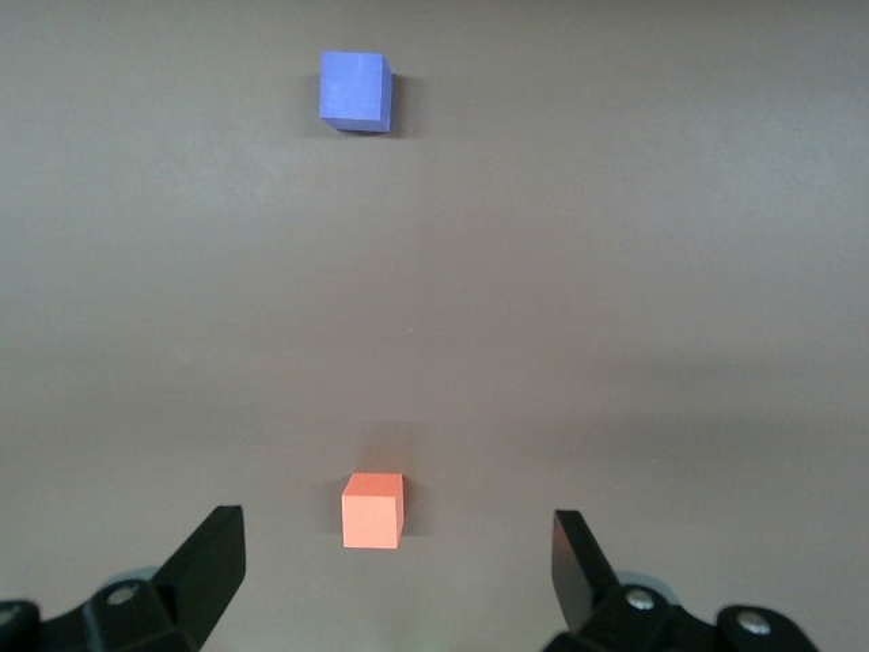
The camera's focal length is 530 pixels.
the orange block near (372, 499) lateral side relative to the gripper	Left.
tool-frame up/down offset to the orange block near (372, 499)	Down by 0.177 m.
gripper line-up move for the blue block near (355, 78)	Left by 0.064 m; up by 0.256 m.
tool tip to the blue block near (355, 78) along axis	0.362 m.
